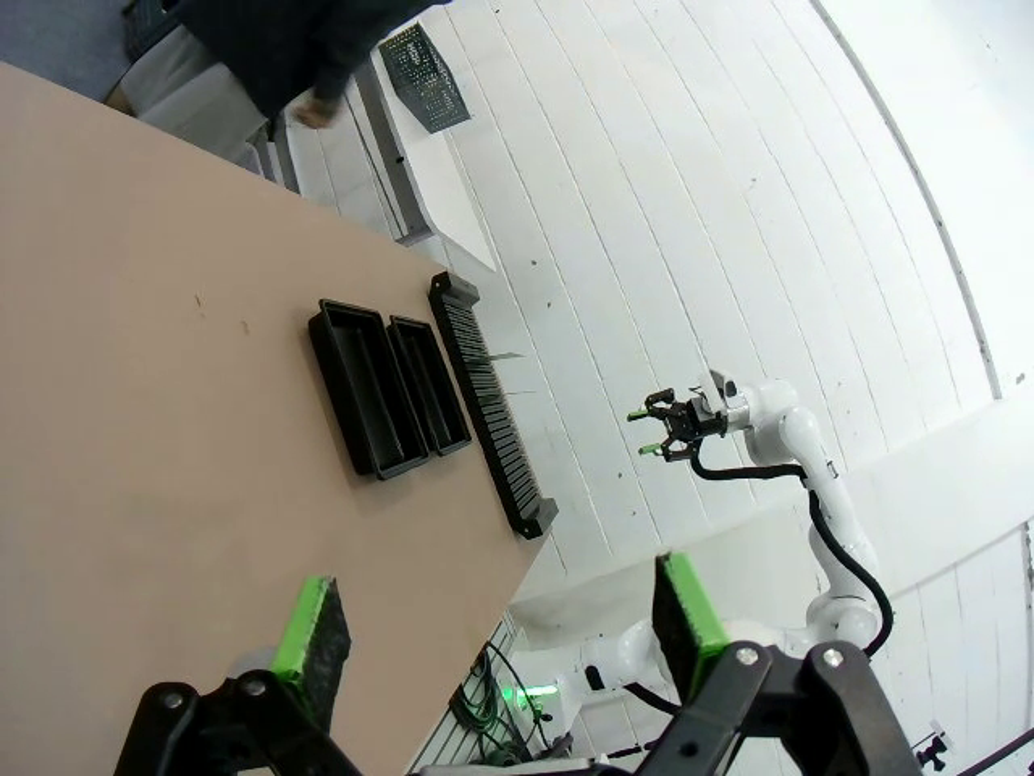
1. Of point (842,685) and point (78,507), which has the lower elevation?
point (78,507)
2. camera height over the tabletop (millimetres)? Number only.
289
